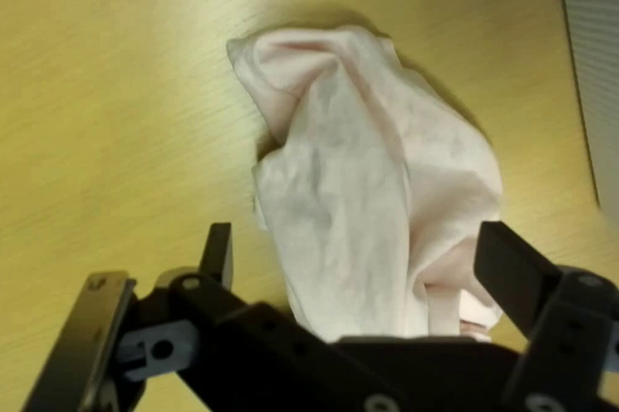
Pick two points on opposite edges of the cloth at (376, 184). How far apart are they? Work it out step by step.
Actual span ≈ 18.0 cm
Opposite edges: (255, 206), (497, 164)
Span in the image = sqrt((497 - 255)^2 + (206 - 164)^2) = 246 px
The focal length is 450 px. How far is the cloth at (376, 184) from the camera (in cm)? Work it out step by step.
Distance from the camera = focal length * actual span / span in the image = 450 * 18.0 / 246 = 32.9 cm
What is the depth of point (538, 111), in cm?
33.0
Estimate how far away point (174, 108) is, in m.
0.340
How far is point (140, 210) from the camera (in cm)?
37.9
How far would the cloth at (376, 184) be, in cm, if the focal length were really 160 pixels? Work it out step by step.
Distance from the camera = focal length * actual span / span in the image = 160 * 18.0 / 246 = 11.7 cm
